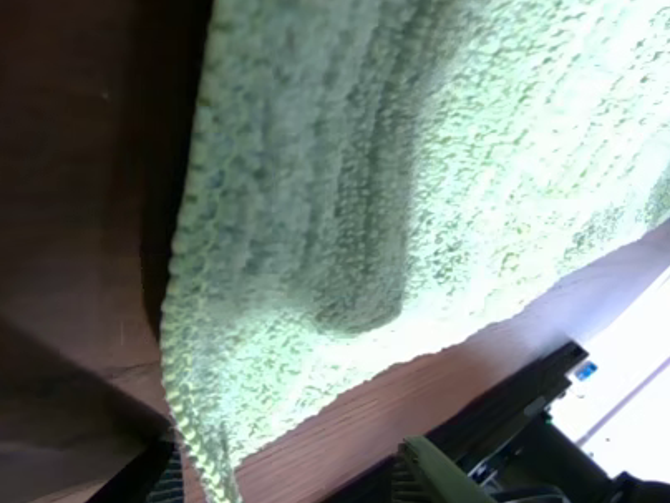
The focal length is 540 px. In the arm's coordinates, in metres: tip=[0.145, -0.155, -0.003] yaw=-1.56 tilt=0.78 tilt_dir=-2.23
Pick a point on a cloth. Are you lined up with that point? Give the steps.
Cloth: pixel (461, 125)
Going straight down, the gripper lands at: (241, 427)
Error right in the image ~ 0.044 m
Error up in the image ~ 0.046 m
Image right, in the arm's axes = (cos(yaw), sin(yaw)) = (cos(-1.56), sin(-1.56)) = (0.011, -1.000)
Image up, in the arm's axes = (-sin(yaw), cos(yaw)) = (1.000, 0.011)
Move = error right * image right + error up * image up = 0.044 * (0.011, -1.000) + 0.046 * (1.000, 0.011) = (0.046, -0.043) m
Target = tip + move = (0.145, -0.155) + (0.046, -0.043) = (0.191, -0.198) m
Length of the move = sqrt(0.046**2 + (-0.043)**2) = 0.063 m
Lined up (within 0.02 m)? 0.063 >= 0.02, so no
